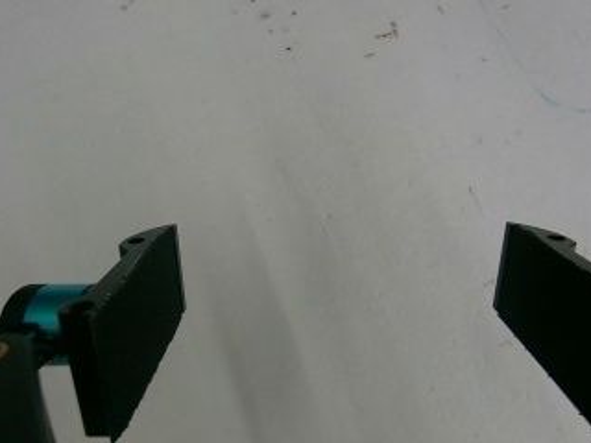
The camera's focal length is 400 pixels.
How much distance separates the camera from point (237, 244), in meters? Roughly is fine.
0.18
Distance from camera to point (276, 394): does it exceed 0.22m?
No.
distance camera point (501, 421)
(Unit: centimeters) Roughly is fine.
17
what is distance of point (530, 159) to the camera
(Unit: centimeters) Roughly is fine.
20
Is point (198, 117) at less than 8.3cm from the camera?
No.
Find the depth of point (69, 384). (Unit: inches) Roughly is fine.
6
